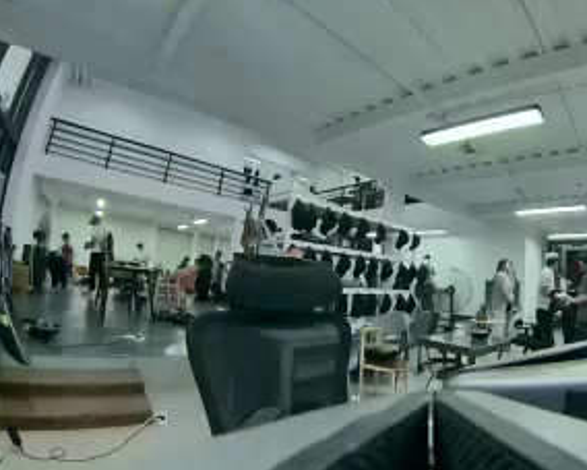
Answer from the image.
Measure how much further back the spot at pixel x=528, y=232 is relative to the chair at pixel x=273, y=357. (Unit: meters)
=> Around 2.83 metres
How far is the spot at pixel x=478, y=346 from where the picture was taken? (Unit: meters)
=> Around 1.99 metres
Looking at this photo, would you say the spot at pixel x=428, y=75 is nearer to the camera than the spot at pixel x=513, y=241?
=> Yes
